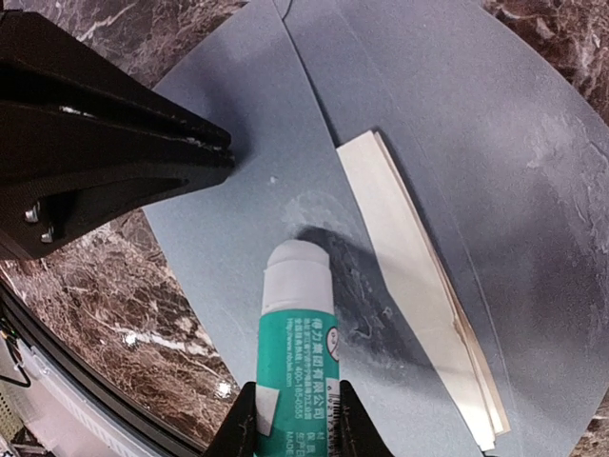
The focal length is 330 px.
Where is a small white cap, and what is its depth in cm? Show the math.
Location: (297, 275)
Edges: (265, 277), (331, 276)
Span in pixels = sqrt((331 - 265)^2 + (277 - 276)^2) = 66 px
True span ≈ 1.9 cm
Distance = focal length * true span / span in pixels = 330 * 1.9 / 66 = 9.5 cm
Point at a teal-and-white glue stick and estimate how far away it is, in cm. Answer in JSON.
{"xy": [297, 387], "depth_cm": 7.2}
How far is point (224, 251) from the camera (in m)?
0.122
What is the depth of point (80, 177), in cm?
6.2
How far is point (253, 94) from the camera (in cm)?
10.2
